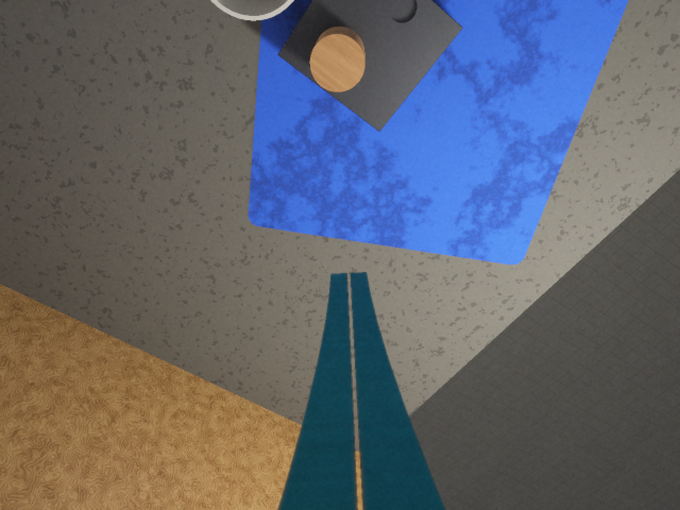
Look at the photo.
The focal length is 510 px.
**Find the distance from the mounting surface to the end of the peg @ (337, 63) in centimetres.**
4.4

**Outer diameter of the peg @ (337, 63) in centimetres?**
4.2

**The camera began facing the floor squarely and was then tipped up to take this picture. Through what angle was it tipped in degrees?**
31

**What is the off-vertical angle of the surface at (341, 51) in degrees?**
90

